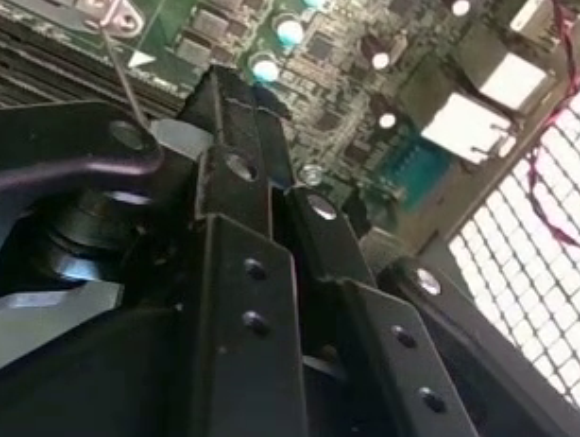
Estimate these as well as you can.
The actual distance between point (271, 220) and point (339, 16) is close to 5.5 inches.
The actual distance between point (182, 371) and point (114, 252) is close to 1.5 inches.
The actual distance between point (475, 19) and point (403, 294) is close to 6.0 inches.
